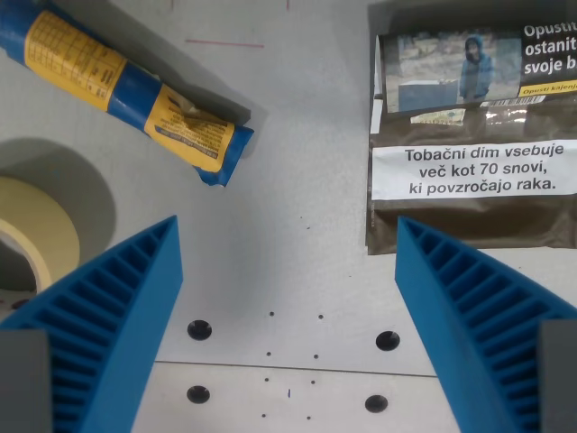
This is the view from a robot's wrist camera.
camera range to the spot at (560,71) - 0.292 m
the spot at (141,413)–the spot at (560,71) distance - 0.379 m
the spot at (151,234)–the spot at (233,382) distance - 0.307 m
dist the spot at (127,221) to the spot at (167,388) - 0.144 m
